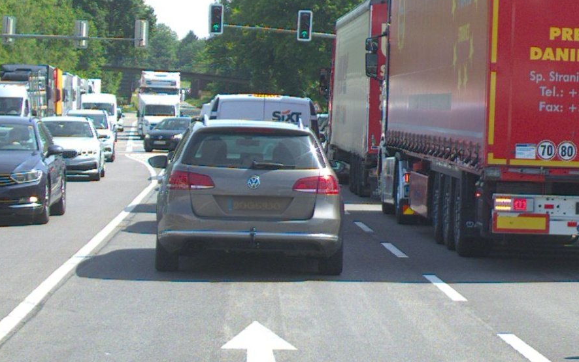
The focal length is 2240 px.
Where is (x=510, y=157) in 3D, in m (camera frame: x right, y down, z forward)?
(2.18, -0.23, 22.03)

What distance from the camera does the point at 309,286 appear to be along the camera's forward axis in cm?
1929

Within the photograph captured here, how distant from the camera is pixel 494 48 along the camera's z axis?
76.0 feet

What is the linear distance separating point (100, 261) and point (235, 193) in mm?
2127

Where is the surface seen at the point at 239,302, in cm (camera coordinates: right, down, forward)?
(-39, 96, 1766)

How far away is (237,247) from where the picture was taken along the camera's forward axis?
21.0 metres

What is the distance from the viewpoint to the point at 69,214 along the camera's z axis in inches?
1213

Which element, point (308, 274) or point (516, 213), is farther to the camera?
point (516, 213)

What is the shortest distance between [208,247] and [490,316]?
15.9 ft

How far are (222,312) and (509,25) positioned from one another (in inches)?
237

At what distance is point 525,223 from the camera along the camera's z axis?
22.2 m

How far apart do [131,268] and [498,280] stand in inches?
135

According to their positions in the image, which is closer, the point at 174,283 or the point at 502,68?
the point at 174,283

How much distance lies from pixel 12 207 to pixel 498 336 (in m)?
15.8

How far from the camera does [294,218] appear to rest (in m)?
20.5

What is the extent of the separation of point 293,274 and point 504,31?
3.28 m

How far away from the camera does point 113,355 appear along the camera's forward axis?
544 inches

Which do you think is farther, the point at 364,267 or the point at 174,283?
the point at 364,267

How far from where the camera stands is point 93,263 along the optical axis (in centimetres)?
2162

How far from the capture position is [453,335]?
1541 centimetres

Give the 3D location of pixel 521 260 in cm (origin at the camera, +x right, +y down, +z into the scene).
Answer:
(246, 83, 2371)
